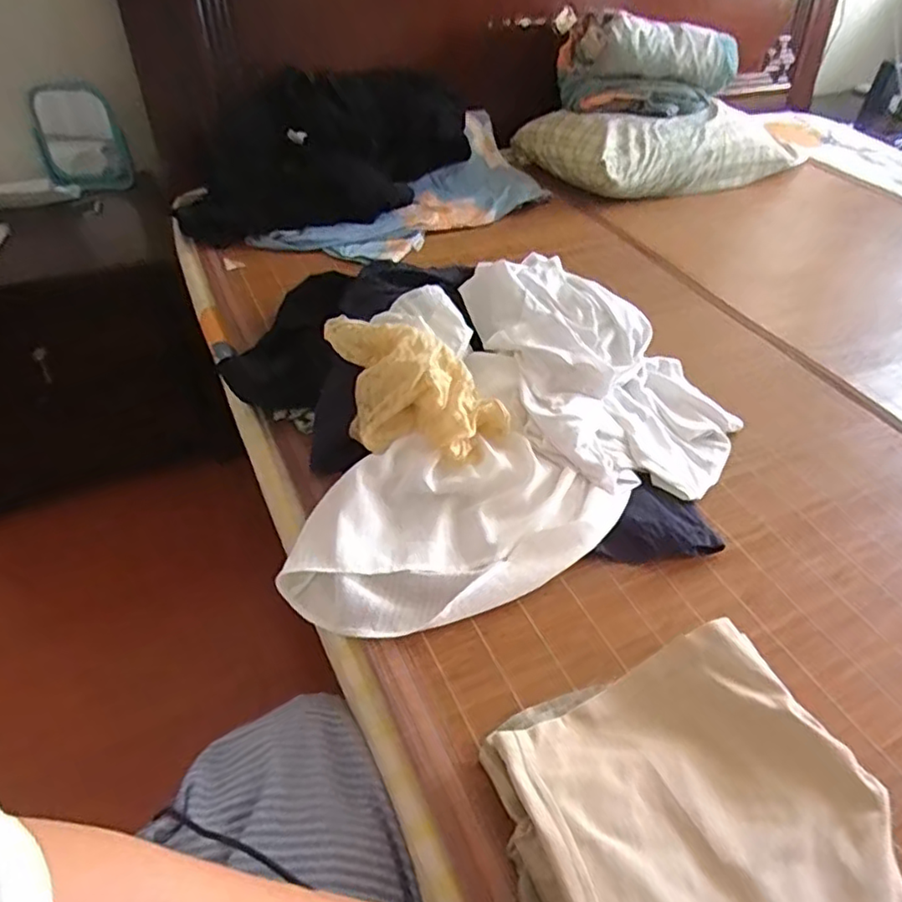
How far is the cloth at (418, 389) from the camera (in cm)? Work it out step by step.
Edges: (350, 423), (510, 423)
True size ≈ 18.3 cm
Size in the image = 510 - 350 = 160 px
Focal length ≈ 640 px
Depth = focal length * true size / size in the image = 640 * 18.3 / 160 = 73.2 cm
